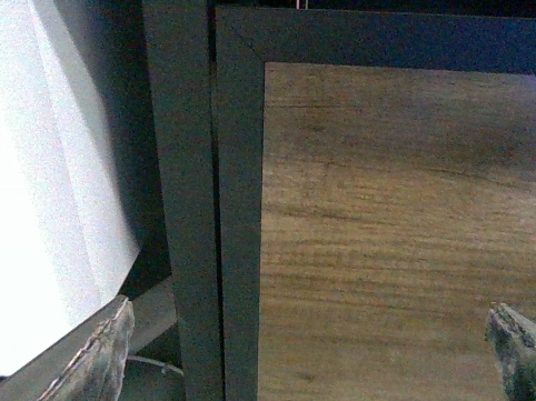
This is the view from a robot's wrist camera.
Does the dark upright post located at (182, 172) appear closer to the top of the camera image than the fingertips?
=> Yes
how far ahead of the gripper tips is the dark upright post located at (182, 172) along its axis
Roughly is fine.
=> 18 cm
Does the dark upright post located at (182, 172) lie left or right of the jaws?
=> Left
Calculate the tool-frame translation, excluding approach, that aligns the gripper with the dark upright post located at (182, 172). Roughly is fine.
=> 6 cm to the left, 5 cm down
